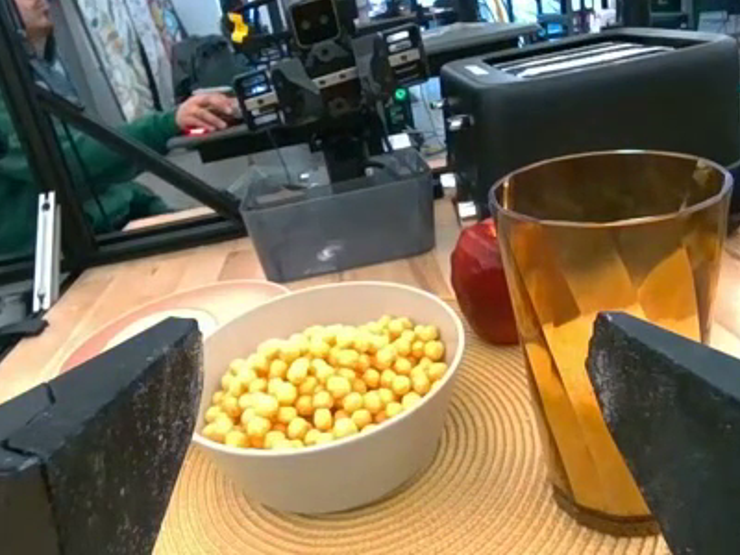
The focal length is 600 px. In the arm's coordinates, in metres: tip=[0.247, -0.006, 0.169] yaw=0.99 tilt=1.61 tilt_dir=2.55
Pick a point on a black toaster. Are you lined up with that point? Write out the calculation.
Black toaster: at (624, 89)
Where the gripper would land if lowered vertically: below the image
Error right in the image ~ 0.212 m
Error up in the image ~ 0.386 m
Image right, in the arm's axes = (cos(yaw), sin(yaw)) = (cos(0.99), sin(0.99)) = (0.549, 0.836)
Image up, in the arm's axes = (-sin(yaw), cos(yaw)) = (-0.836, 0.549)
Move = error right * image right + error up * image up = 0.212 * (0.549, 0.836) + 0.386 * (-0.836, 0.549) = (-0.206, 0.389) m
New position = tip + move = (0.247, -0.006) + (-0.206, 0.389) = (0.041, 0.383) m
Length of the move = sqrt((-0.206)**2 + 0.389**2) = 0.440 m
Lined up (within 0.02 m)? 0.440 >= 0.02, so no
